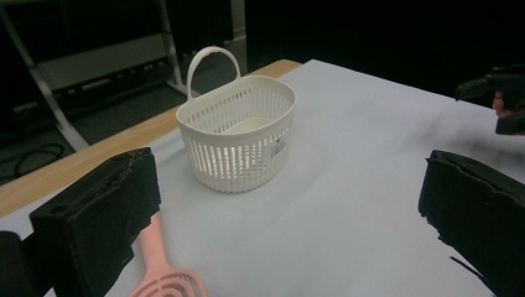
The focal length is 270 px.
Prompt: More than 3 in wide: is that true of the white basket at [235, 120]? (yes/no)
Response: Yes

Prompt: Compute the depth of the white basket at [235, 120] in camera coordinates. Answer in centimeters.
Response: 41.8 cm

